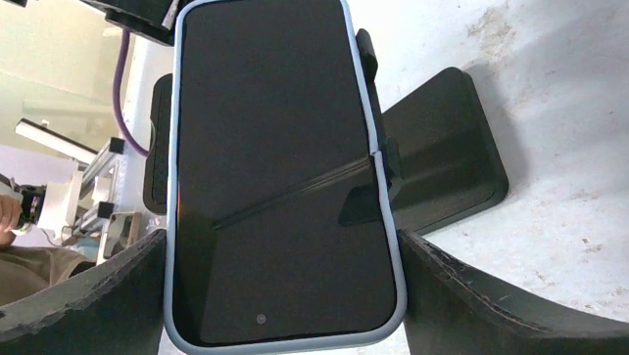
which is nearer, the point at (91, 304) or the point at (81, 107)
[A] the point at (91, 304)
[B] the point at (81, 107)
A
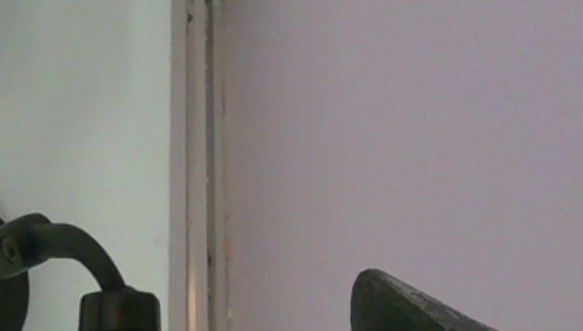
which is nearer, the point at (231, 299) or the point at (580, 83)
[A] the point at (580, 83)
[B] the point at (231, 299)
A
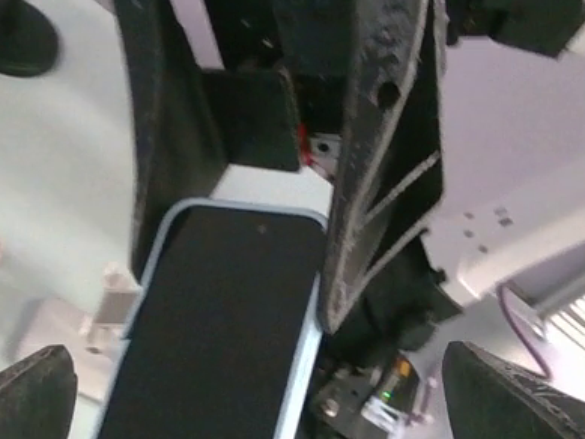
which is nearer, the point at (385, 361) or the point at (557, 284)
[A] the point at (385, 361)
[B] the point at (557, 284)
A
